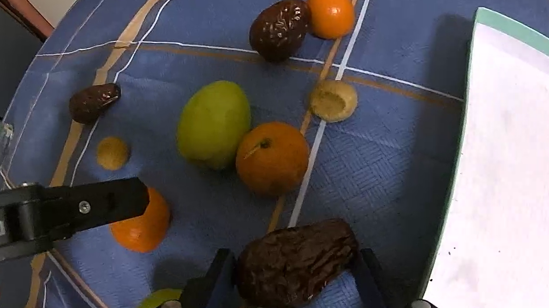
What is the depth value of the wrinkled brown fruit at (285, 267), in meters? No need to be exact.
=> 0.10
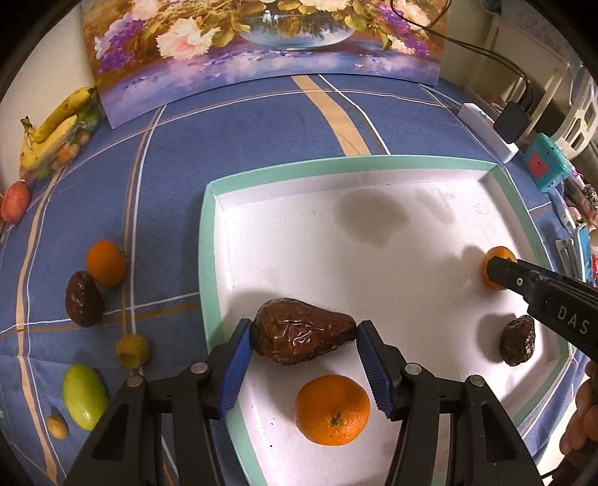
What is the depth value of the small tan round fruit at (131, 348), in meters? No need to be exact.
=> 0.10
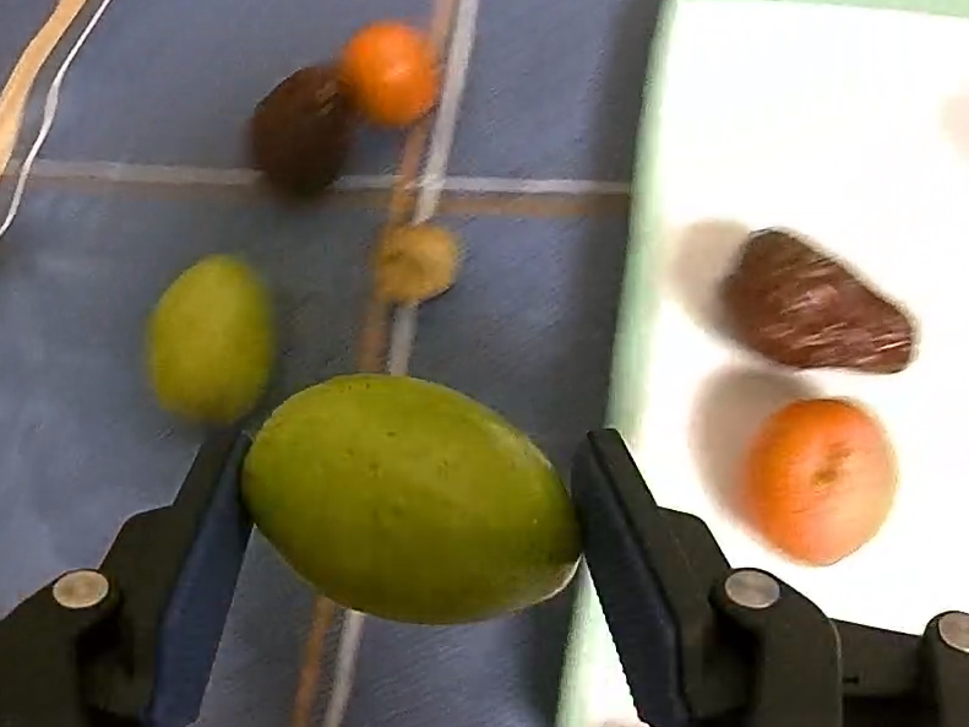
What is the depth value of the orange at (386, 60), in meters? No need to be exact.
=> 0.23
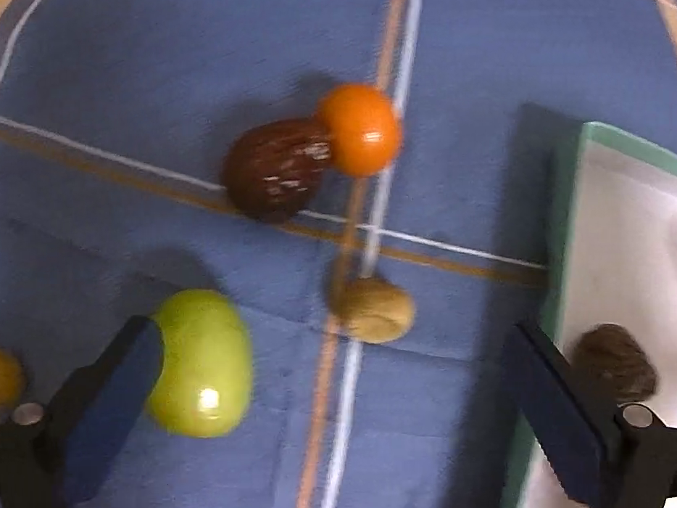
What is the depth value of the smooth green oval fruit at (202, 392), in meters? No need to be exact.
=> 0.12
